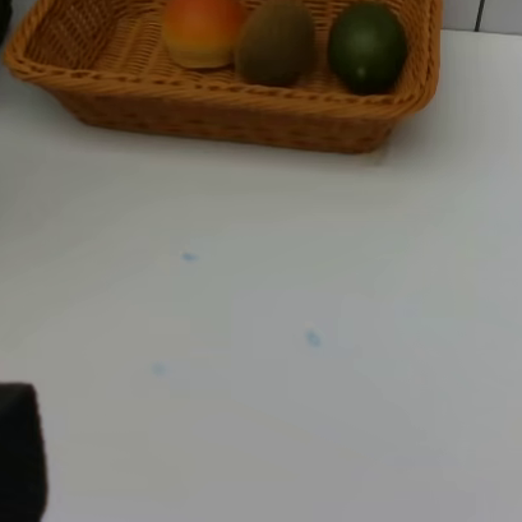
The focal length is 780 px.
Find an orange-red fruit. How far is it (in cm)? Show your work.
Pixel: (203, 18)
Edges: (163, 14), (236, 38)
Size in pixels = √((236 − 163)² + (38 − 14)²) = 77 px
Real size ≈ 6.0 cm
Depth = focal length × real size / size in pixels = 780 × 6.0 / 77 = 60.8 cm
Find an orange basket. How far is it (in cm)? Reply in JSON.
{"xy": [87, 44], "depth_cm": 62.6}
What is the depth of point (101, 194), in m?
0.54
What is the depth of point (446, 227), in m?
0.53
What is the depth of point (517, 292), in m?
0.49
